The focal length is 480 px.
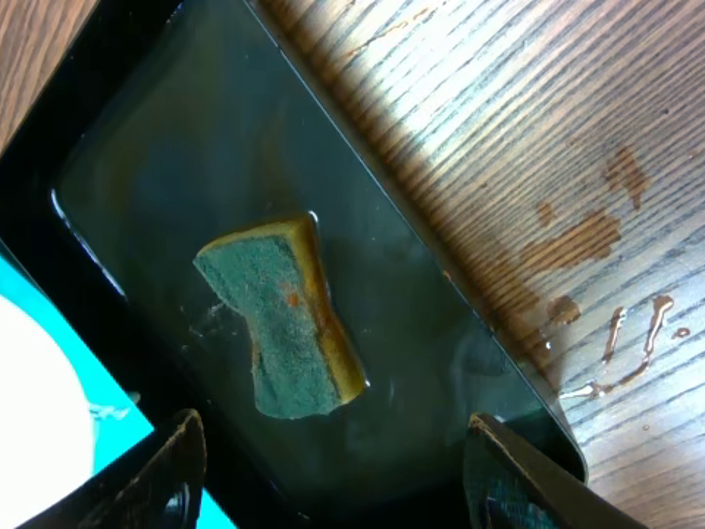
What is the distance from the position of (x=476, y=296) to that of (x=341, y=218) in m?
0.069

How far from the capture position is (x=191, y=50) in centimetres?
21.4

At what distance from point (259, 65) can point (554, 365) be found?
0.187 m

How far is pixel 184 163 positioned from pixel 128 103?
1.64 inches

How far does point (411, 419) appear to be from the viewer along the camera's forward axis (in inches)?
9.67

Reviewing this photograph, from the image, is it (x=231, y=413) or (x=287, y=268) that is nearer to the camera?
(x=287, y=268)

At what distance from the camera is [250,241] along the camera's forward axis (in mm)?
210

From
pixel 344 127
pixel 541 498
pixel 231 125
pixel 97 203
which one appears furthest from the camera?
pixel 97 203

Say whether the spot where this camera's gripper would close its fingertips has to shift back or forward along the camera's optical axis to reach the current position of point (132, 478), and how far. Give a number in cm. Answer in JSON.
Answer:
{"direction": "back", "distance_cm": 3.1}

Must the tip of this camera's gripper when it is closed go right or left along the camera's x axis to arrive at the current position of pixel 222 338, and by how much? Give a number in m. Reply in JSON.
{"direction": "left", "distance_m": 0.069}

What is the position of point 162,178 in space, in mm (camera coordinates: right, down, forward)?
(-98, -44, 241)

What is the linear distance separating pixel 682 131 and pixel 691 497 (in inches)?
6.39

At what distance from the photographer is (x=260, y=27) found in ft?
0.662

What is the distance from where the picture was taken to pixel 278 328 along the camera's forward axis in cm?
22.4

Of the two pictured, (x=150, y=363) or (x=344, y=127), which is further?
(x=150, y=363)

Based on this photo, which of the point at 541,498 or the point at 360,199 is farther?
the point at 360,199

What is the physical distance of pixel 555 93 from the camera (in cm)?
18.0

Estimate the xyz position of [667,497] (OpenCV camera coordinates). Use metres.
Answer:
(0.144, 0.106, 0.222)

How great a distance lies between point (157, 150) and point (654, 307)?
9.28 inches

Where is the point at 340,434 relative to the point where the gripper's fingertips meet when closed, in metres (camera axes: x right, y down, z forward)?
(-0.003, 0.059, 0.168)

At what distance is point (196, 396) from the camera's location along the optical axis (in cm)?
28.0

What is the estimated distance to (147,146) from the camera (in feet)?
0.780

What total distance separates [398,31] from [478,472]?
165 mm

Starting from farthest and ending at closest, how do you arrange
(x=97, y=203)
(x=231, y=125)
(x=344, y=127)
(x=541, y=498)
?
(x=97, y=203), (x=231, y=125), (x=344, y=127), (x=541, y=498)

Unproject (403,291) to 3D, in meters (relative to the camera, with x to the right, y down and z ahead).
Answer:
(0.023, 0.013, 0.222)

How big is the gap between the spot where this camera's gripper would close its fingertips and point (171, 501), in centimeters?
3.2

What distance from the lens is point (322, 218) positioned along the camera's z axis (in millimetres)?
222
